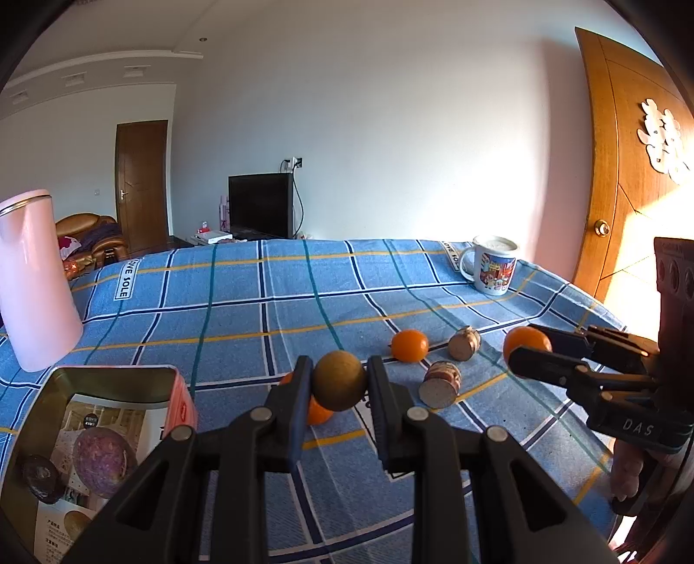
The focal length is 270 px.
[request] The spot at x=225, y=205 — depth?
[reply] 214.2 cm
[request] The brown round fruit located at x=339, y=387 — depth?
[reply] 10.7 cm
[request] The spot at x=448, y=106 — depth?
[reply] 93.9 cm
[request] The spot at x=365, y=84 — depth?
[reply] 113.5 cm
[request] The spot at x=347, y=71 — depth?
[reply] 115.6 cm
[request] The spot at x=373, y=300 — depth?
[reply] 40.0 cm
